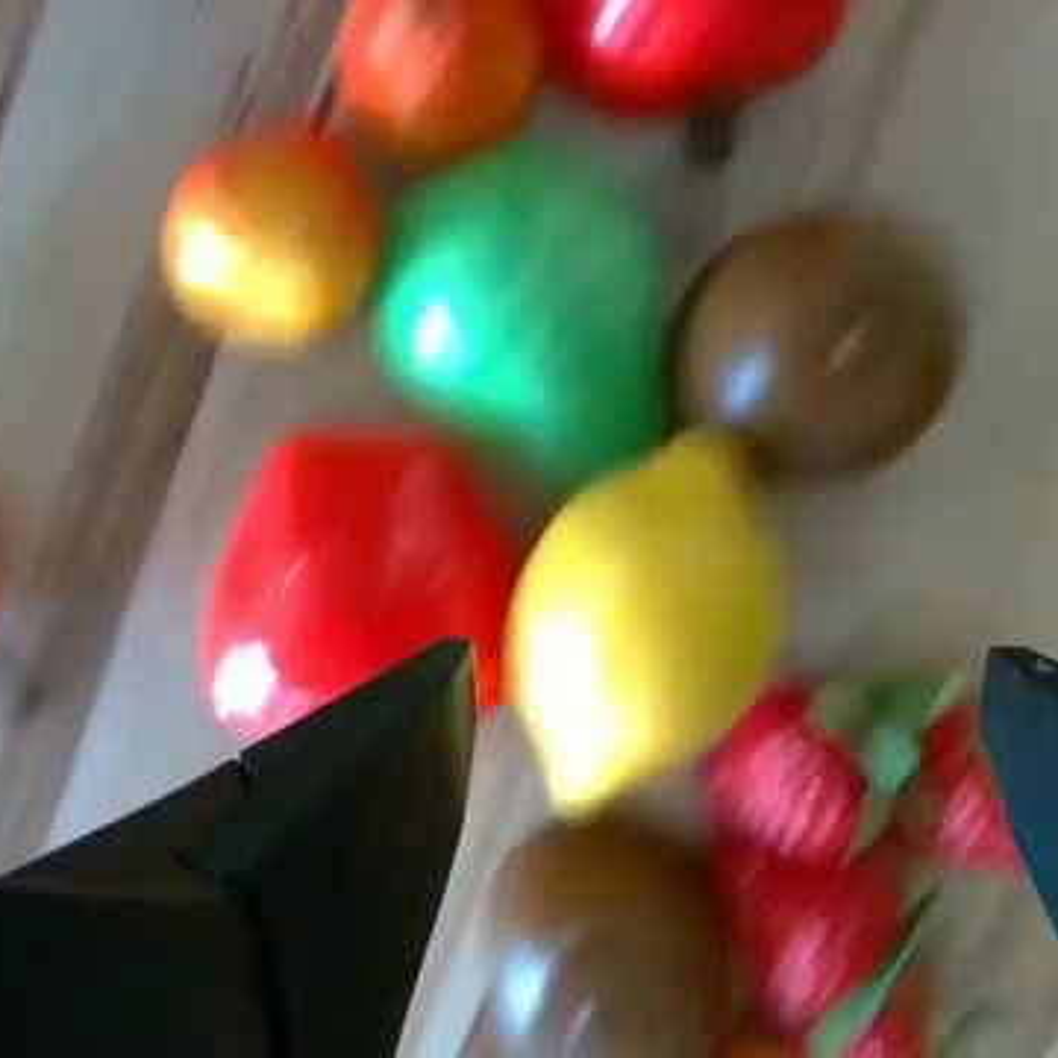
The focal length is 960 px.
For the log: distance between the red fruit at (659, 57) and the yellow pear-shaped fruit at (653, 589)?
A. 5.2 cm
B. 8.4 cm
B

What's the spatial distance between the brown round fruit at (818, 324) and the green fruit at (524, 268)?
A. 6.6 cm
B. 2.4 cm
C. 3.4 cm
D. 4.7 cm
D

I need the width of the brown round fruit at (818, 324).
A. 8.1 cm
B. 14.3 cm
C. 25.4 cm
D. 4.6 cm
D

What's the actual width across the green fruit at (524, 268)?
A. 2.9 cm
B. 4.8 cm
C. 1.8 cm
B

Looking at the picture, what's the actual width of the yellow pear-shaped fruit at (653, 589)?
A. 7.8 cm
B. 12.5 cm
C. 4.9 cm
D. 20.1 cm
C

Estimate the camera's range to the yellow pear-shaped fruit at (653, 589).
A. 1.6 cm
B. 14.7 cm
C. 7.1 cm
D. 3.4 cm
B

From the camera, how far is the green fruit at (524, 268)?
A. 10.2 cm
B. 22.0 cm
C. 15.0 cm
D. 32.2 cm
C

